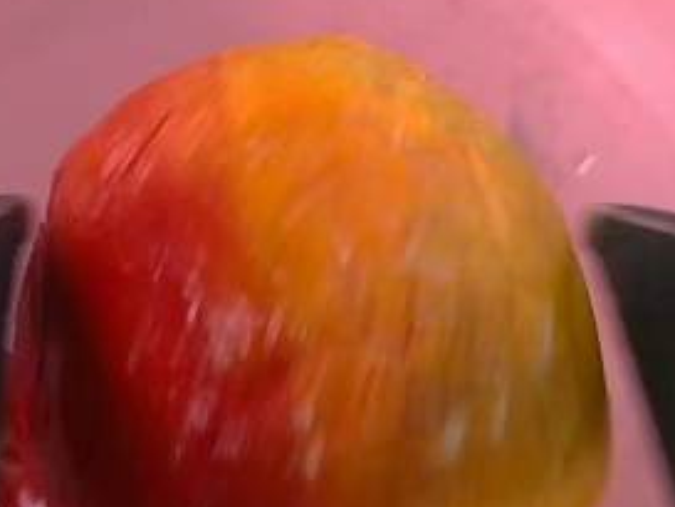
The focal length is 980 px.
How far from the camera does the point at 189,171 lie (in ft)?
0.297

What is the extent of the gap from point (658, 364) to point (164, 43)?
0.350ft

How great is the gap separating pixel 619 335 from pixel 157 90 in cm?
5.5

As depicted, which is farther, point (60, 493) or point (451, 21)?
point (451, 21)

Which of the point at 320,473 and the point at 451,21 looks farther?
the point at 451,21

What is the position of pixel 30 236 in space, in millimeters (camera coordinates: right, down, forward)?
(-33, -2, 104)

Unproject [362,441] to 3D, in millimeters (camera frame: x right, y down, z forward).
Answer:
(2, 15, 83)

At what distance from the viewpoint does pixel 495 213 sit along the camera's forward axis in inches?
3.62

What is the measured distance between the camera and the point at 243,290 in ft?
0.280

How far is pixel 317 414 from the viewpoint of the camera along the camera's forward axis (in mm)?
83

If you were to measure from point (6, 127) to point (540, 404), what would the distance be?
10.6 centimetres

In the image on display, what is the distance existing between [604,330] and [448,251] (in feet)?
0.085

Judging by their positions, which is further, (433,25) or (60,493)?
(433,25)

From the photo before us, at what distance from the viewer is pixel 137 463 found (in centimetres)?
8.7

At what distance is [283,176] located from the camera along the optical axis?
0.291ft

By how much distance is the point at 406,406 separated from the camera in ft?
0.276

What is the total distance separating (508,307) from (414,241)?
10mm

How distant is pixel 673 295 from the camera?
0.091m

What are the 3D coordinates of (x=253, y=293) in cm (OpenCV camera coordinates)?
(-0.7, 0.3, 8.5)

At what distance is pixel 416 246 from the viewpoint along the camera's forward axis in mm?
87
